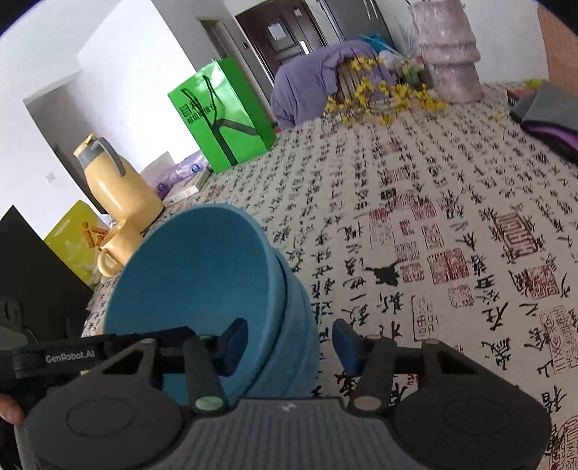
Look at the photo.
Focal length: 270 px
At what distance from the camera does the green shopping bag @ (220, 116) appear?

Approximately 23.2 inches.

If I'm looking through this camera, how far away is the spot at pixel (296, 237)?

Its depth is about 13.5 inches.

Is the spot at pixel (131, 141) farther from the camera than the spot at pixel (238, 226)?

yes

Estimate depth: the spot at pixel (152, 211).

Depth: 26.7 inches.

what depth is the spot at pixel (425, 328) at

Its depth is about 7.4 inches.

In this picture, how far from the camera is the spot at pixel (235, 82)?

I'd estimate 21.4 inches.

